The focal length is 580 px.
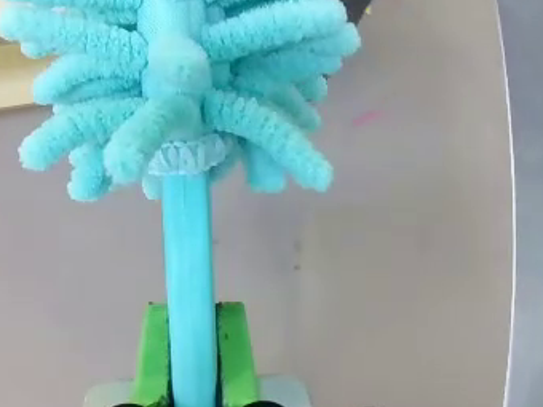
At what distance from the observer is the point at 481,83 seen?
0.543 meters

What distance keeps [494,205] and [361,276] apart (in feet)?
0.498

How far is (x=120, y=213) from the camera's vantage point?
557mm

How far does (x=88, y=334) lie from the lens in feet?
1.866

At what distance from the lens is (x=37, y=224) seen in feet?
1.831

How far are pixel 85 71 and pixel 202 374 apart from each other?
65 millimetres

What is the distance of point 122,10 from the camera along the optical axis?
0.336 ft

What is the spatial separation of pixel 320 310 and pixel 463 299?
0.148 metres

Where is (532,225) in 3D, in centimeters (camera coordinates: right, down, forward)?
(70.3, 6.3, 145.3)

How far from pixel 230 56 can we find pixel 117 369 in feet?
1.739

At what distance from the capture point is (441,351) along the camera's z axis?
1.868ft

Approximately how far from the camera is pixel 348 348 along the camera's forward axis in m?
0.569

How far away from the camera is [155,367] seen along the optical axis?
11.8 centimetres

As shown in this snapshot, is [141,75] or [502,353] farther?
[502,353]

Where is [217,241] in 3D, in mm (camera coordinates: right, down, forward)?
(-51, 37, 559)

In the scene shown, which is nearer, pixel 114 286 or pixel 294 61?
pixel 294 61

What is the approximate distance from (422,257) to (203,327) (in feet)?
1.557

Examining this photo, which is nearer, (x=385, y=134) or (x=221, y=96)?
(x=221, y=96)

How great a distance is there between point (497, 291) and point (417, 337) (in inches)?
3.74

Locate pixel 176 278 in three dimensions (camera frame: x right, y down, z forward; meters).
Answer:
(-0.019, 0.015, 0.113)

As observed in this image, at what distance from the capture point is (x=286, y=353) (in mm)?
570
